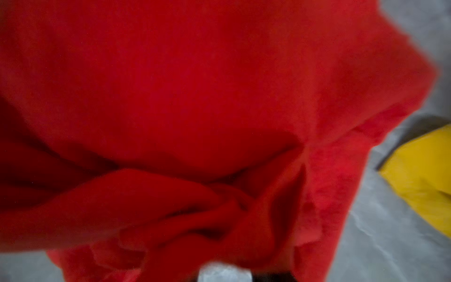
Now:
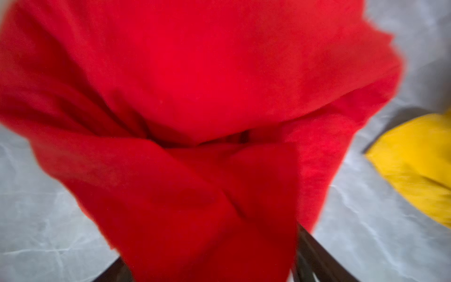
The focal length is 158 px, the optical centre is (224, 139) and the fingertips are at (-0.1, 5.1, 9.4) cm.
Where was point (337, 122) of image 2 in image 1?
[352, 141]
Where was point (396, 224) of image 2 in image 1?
[412, 244]
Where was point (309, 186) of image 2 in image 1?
[325, 220]
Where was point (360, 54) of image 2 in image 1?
[387, 68]
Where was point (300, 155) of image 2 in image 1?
[313, 182]
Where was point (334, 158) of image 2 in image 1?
[350, 183]
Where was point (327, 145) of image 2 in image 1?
[342, 168]
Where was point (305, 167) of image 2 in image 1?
[319, 197]
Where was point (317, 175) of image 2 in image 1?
[333, 206]
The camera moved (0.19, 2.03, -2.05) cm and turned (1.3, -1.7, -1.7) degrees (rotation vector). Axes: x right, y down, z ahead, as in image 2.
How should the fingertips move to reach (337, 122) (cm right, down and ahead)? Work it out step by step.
In image 1: (352, 141)
Lens distortion: small
Without the rotation = (352, 141) rotated by (-1.3, 1.7, 1.7) degrees = (360, 149)
Shift in y = 149 - 122 = 27 px
Pixels from centre = 149 - 139 = 10 px
Depth = (focal length × move down - pixels from centre × move ahead) / shift = (158 × 2.03 - 10 × (-2.05)) / 27 = (320.74 - (-20.5)) / 27 = 341.24 / 27 = 12.6 cm
Right of the camera = (x - centre x) × depth / focal length = (337 - 224) × 12.6 / 158 = 9.0 cm
Down from the camera = (y - centre y) × depth / focal length = (122 - 139) × 12.6 / 158 = -1.4 cm
Offset = (right, down, depth) - fingertips = (9.0, -1.4, 12.6) - (-0.1, 5.1, 9.4) = (9.1, -6.5, 3.2) cm
Between the fingers? no
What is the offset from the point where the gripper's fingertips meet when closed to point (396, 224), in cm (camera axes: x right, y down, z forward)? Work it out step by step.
In image 1: (412, 244)
Lens distortion: small
Without the rotation = (412, 244) rotated by (-1.3, 1.7, 1.7) degrees = (424, 259)
Shift in y = 259 - 224 = 35 px
Pixels from centre = 259 - 139 = 120 px
Depth = (focal length × move down - pixels from centre × move ahead) / shift = (158 × 2.03 - 120 × (-2.05)) / 35 = (320.74 - (-246)) / 35 = 566.74 / 35 = 16.2 cm
Right of the camera ≈ 17.7 cm
Down from the camera ≈ 8.2 cm
Offset = (right, down, depth) - fingertips = (17.7, 8.2, 16.2) - (-0.1, 5.1, 9.4) = (17.8, 3.1, 6.8) cm
Between the fingers? no
